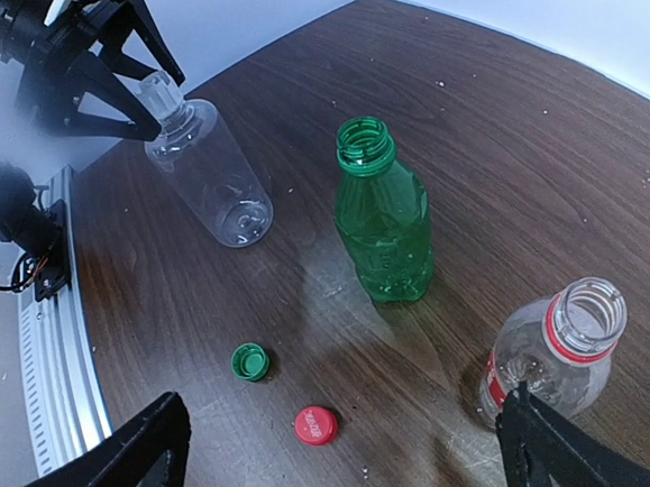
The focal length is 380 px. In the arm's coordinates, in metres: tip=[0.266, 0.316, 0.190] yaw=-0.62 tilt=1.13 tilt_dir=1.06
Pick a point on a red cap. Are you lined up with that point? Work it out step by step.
Red cap: pixel (317, 424)
Spot straight below the gripper: (405, 457)
Offset right in the picture ≈ -0.059 m
Offset up in the picture ≈ 0.026 m
Picture right, in the arm's axes = (cos(yaw), sin(yaw)) = (cos(-0.62), sin(-0.62)) = (0.814, -0.581)
Picture up, in the arm's axes = (-sin(yaw), cos(yaw)) = (0.581, 0.814)
Move = offset right × picture right + offset up × picture up = -0.059 × (0.814, -0.581) + 0.026 × (0.581, 0.814) = (-0.033, 0.055) m
New position = tip + move = (0.266, 0.316) + (-0.033, 0.055) = (0.233, 0.371) m
Distance to move = √((-0.033)² + 0.055²) = 0.064 m
Lined up (within 0.02 m)? 0.064 ≥ 0.02, so no
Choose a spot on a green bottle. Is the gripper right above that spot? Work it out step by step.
Green bottle: pixel (382, 205)
Spot straight below the gripper: (405, 457)
Offset right in the picture ≈ 0.010 m (measured in the arm's xy plane; from this camera angle, the point appears left of the landing spot)
Offset up in the picture ≈ 0.120 m
Picture right, in the arm's axes = (cos(yaw), sin(yaw)) = (cos(-0.62), sin(-0.62)) = (0.814, -0.581)
Picture up, in the arm's axes = (-sin(yaw), cos(yaw)) = (0.581, 0.814)
Move = offset right × picture right + offset up × picture up = 0.010 × (0.814, -0.581) + 0.120 × (0.581, 0.814) = (0.078, 0.092) m
New position = tip + move = (0.266, 0.316) + (0.078, 0.092) = (0.344, 0.408) m
Distance to move = √(0.078² + 0.092²) = 0.121 m
Lined up (within 0.02 m)? 0.121 ≥ 0.02, so no
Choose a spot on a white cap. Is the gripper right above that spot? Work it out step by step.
White cap: pixel (159, 94)
Spot straight below the gripper: (405, 457)
Offset right in the picture ≈ -0.134 m
Offset up in the picture ≈ 0.212 m
Picture right, in the arm's axes = (cos(yaw), sin(yaw)) = (cos(-0.62), sin(-0.62)) = (0.814, -0.581)
Picture up, in the arm's axes = (-sin(yaw), cos(yaw)) = (0.581, 0.814)
Move = offset right × picture right + offset up × picture up = -0.134 × (0.814, -0.581) + 0.212 × (0.581, 0.814) = (0.014, 0.250) m
New position = tip + move = (0.266, 0.316) + (0.014, 0.250) = (0.280, 0.566) m
Distance to move = √(0.014² + 0.250²) = 0.250 m
Lined up (within 0.02 m)? 0.250 ≥ 0.02, so no
